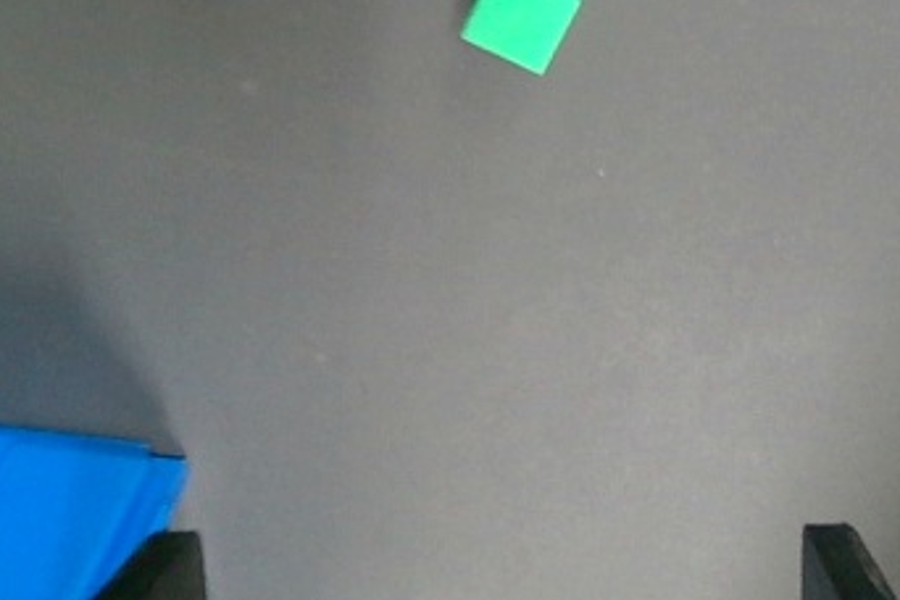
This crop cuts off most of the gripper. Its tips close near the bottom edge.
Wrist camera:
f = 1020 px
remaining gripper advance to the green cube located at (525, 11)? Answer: about 23 cm
